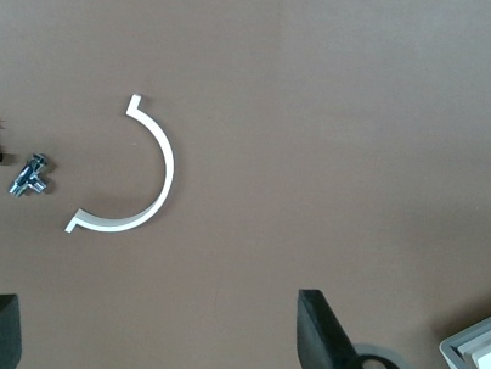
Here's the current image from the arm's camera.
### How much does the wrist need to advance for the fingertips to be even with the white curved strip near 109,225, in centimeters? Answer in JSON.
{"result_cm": 42.7}

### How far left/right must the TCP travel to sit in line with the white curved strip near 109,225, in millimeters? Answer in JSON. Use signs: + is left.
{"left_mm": 93}

